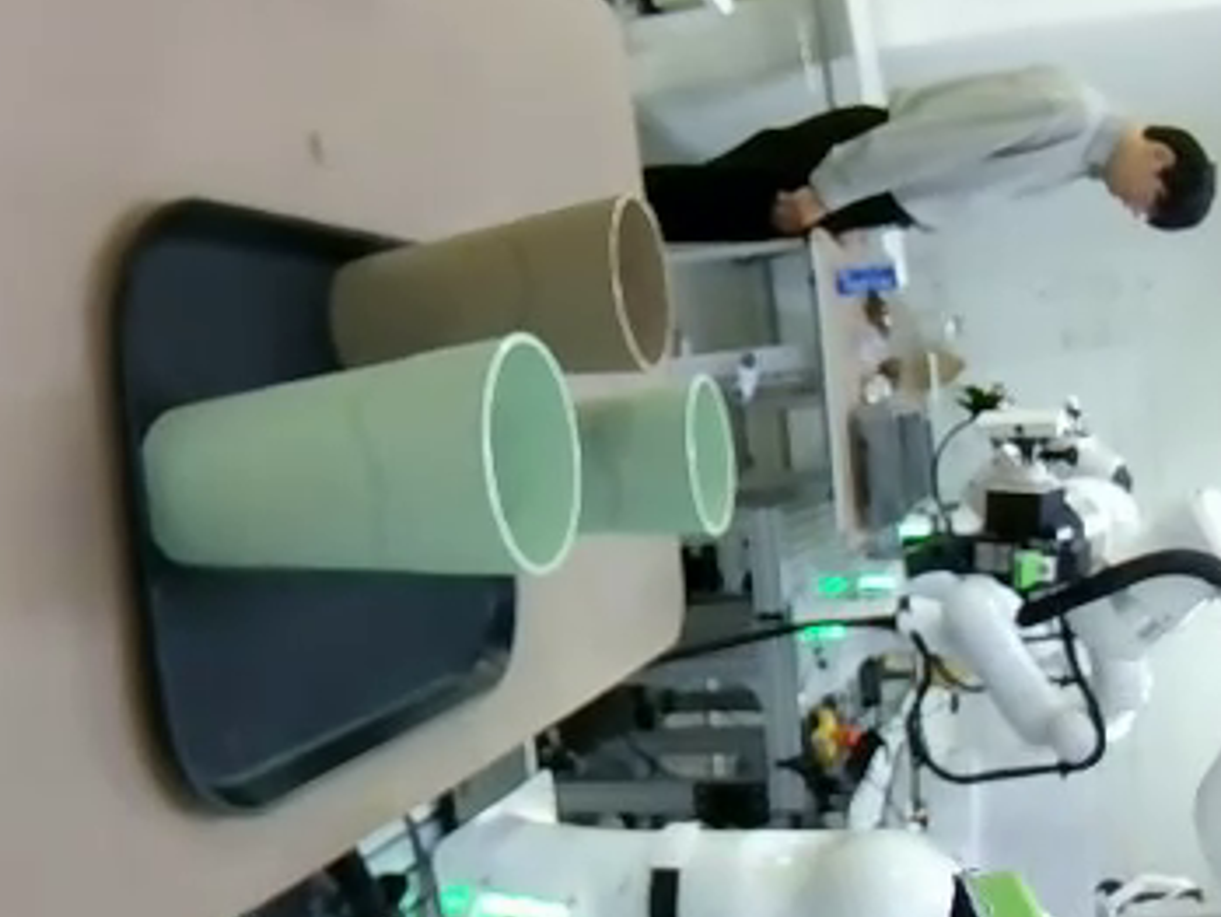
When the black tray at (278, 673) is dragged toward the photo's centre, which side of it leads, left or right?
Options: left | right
right

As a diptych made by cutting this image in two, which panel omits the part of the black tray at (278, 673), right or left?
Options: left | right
right

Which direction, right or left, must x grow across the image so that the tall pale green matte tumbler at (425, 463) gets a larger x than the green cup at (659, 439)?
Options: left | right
left

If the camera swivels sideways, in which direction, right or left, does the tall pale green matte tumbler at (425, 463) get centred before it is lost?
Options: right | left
left

